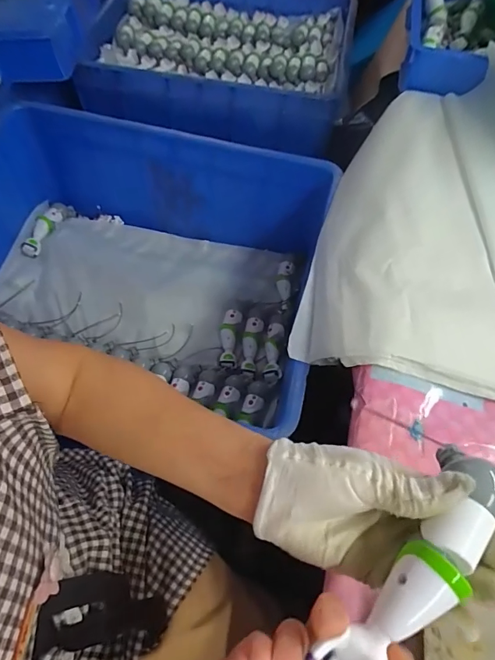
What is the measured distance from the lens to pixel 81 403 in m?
0.34

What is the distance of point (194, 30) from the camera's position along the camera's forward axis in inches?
42.25

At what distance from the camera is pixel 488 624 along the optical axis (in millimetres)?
263

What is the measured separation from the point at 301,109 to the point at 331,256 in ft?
1.63

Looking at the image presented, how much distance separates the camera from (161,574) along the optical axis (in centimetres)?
42.9

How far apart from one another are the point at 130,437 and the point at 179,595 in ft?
0.67

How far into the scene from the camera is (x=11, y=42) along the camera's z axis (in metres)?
0.74

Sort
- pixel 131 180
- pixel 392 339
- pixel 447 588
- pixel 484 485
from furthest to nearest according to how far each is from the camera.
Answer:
pixel 131 180, pixel 392 339, pixel 484 485, pixel 447 588

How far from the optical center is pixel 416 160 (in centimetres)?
60.0

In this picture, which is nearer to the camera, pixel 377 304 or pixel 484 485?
pixel 484 485

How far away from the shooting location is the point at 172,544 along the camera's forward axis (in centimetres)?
45.5

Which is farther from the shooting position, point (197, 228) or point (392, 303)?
point (197, 228)

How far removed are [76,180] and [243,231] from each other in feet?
1.12

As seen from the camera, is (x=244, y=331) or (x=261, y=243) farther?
(x=261, y=243)

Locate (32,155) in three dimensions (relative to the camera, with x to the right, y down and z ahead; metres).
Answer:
(-0.406, -0.331, 0.784)

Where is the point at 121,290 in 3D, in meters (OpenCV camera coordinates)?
(-0.236, -0.075, 0.777)

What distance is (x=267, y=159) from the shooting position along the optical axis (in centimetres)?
67.5

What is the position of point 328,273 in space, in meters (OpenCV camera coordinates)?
(0.105, -0.073, 0.533)

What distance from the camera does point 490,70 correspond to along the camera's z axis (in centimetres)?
64.0

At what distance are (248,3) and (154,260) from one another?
2.613 feet

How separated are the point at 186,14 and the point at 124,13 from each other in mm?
161

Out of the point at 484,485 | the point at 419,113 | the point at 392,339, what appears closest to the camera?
the point at 484,485

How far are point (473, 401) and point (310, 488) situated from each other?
0.24 meters
